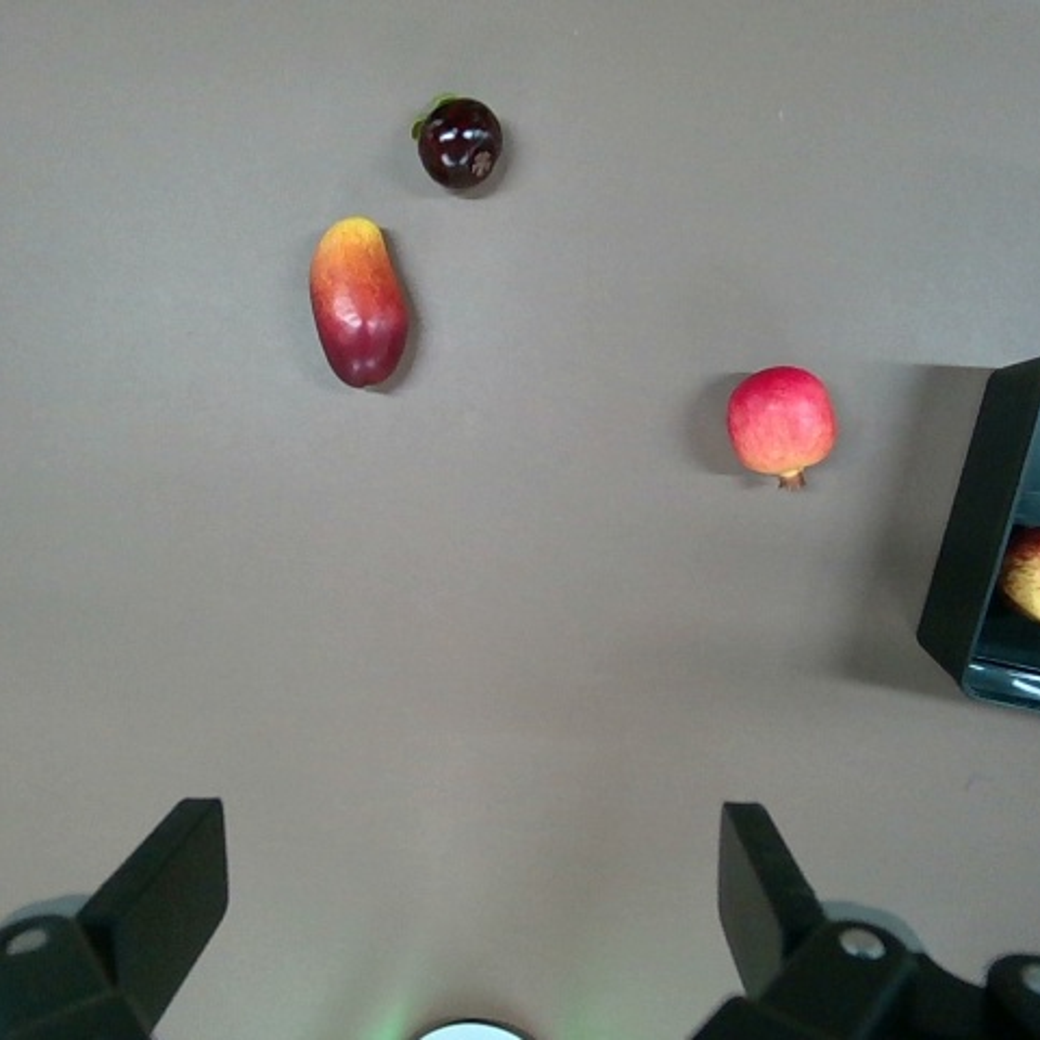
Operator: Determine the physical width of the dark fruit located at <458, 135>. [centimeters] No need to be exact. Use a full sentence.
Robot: Side to side, the width of the dark fruit located at <458, 135> is about 6 cm.
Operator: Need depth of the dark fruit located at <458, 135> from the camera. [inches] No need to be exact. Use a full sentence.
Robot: The dark fruit located at <458, 135> has a depth from the camera of 23 in.
